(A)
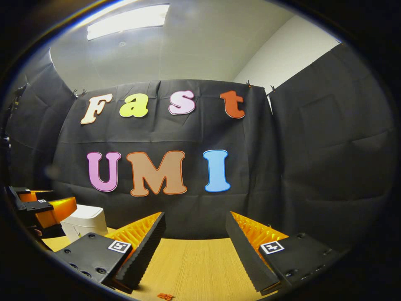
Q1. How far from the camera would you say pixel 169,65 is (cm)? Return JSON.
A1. {"value_cm": 175.2}

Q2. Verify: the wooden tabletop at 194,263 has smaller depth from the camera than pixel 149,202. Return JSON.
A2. {"value": true}

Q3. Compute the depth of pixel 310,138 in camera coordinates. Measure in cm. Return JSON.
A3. {"value_cm": 71.8}

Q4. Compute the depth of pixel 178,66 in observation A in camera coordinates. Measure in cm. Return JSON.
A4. {"value_cm": 182.2}

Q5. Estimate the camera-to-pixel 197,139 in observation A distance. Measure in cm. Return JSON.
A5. {"value_cm": 84.2}

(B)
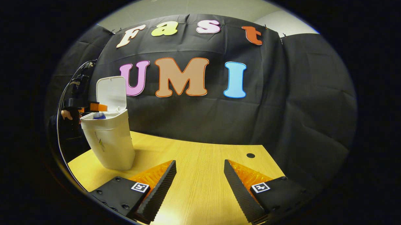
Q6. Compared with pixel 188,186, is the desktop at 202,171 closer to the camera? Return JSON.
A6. {"value": false}

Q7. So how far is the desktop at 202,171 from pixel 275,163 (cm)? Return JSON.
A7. {"value_cm": 39.7}

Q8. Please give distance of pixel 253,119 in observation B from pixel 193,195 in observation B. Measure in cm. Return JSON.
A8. {"value_cm": 66.1}

